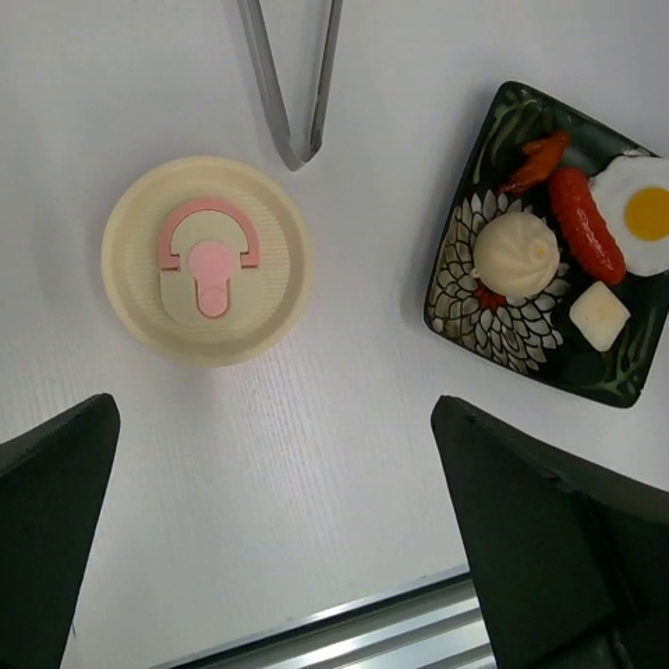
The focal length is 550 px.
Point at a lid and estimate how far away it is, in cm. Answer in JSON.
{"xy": [205, 247], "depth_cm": 29.5}
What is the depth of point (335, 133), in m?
0.373
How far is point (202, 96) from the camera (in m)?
0.353
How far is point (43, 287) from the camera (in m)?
0.335
